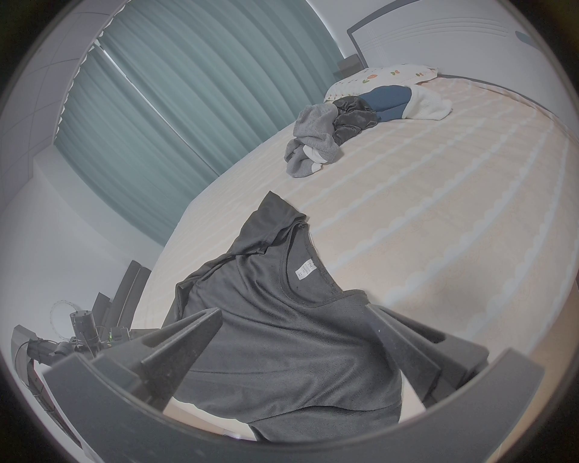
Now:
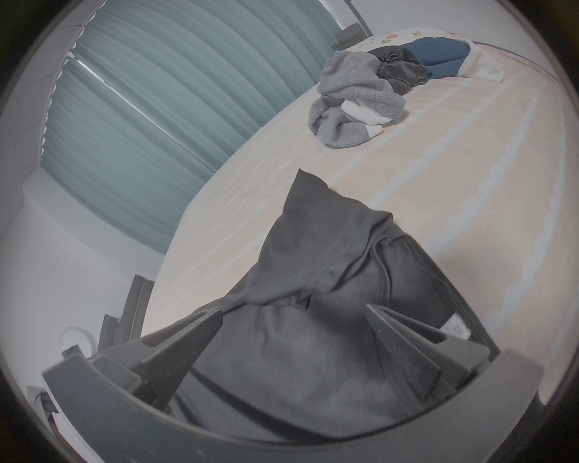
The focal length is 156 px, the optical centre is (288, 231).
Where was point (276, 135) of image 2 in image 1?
[268, 156]
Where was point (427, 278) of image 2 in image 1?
[303, 245]
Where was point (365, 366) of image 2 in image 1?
[269, 280]
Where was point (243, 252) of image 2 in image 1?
[230, 236]
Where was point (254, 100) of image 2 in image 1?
[259, 116]
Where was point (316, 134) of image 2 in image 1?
[287, 164]
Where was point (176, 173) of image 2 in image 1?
[183, 172]
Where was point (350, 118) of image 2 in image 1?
[307, 157]
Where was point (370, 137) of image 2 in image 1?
[312, 172]
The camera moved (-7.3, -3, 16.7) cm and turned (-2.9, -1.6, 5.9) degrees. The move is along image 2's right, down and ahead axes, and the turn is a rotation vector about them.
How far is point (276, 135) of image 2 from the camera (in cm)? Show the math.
Match in image 1: (268, 156)
Lens distortion: too large to triangulate
Estimated depth ≈ 54.0 cm
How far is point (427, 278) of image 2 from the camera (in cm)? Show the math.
Match in image 1: (303, 245)
Lens distortion: too large to triangulate
Estimated depth ≈ 9.3 cm
